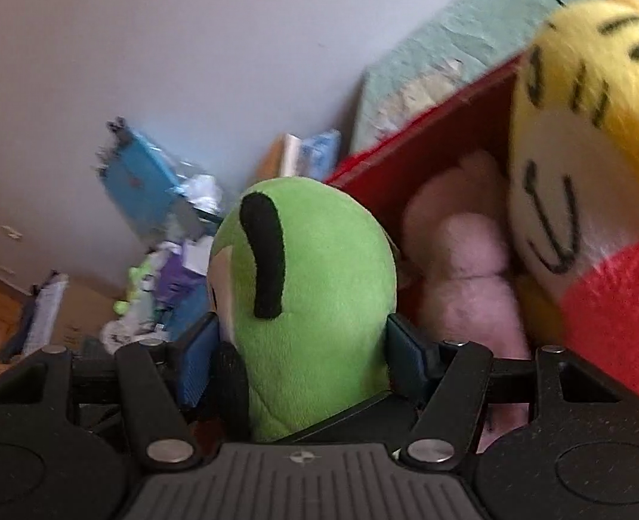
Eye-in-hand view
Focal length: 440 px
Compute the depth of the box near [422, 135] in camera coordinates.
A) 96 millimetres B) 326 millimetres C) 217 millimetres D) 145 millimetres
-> C) 217 millimetres
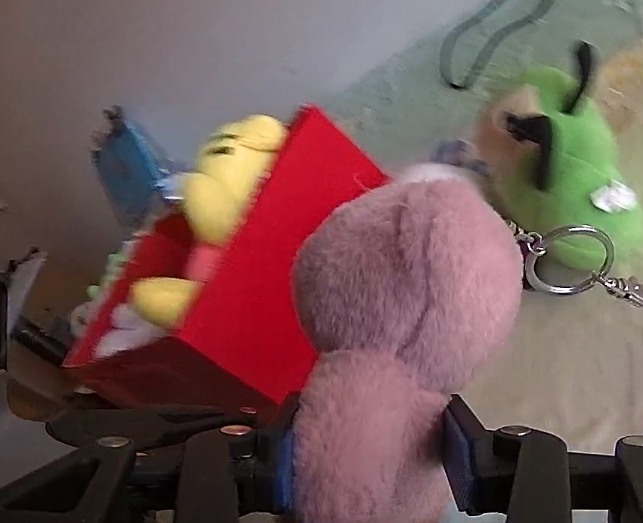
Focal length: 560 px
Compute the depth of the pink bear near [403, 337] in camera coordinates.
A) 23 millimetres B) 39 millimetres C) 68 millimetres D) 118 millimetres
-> D) 118 millimetres
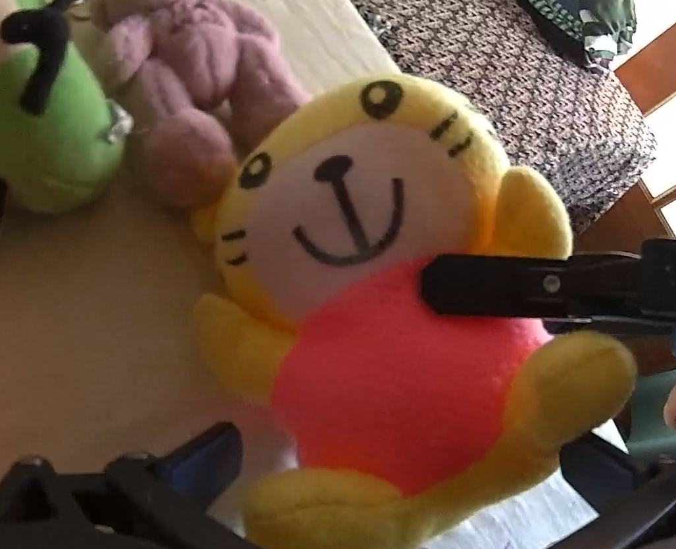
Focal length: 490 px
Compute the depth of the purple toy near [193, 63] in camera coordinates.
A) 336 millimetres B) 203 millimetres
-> B) 203 millimetres
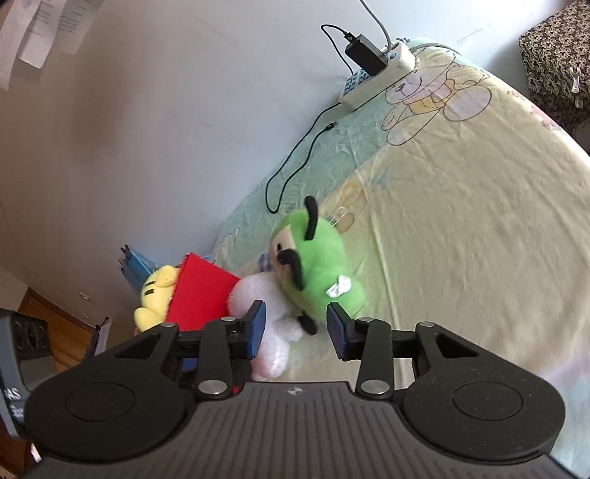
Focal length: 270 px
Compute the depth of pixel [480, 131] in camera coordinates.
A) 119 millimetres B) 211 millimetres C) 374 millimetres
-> B) 211 millimetres
